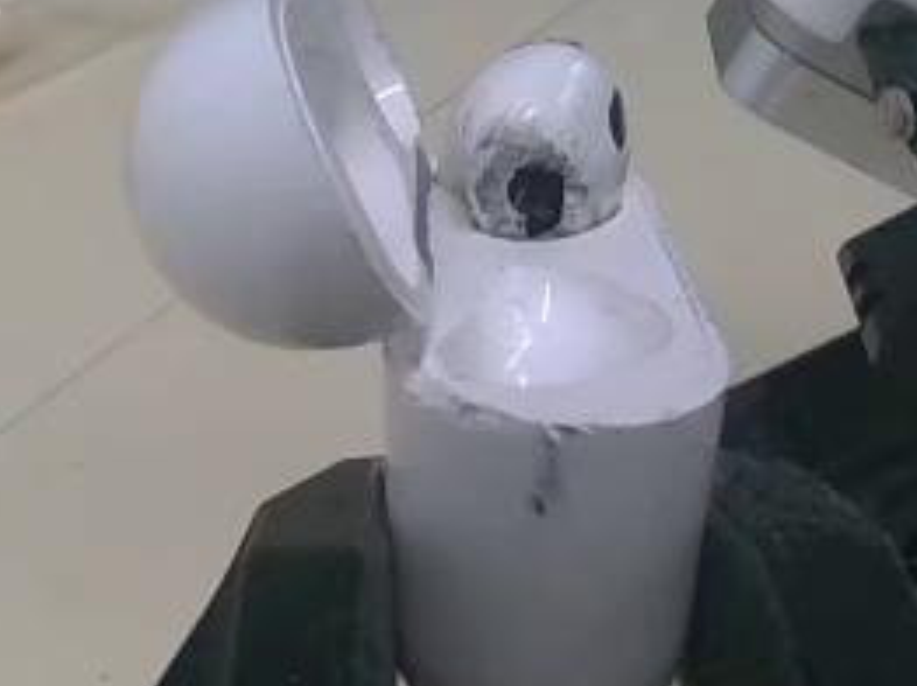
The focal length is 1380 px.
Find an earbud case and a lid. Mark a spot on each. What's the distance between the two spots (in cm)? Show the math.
Earbud case: at (544, 428), depth ≈ 7.4 cm
Lid: at (267, 131), depth ≈ 7.2 cm
Gap across the image ≈ 2.1 cm
Depth gap = 7.4 - 7.2 = 0.2 cm
Total distance = sqrt(gap across the image^2 + depth gap^2) = sqrt(2.1^2 + 0.2^2) = 2.1 cm
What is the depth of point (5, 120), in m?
0.475
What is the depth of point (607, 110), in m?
0.083
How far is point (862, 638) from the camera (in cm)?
7.0
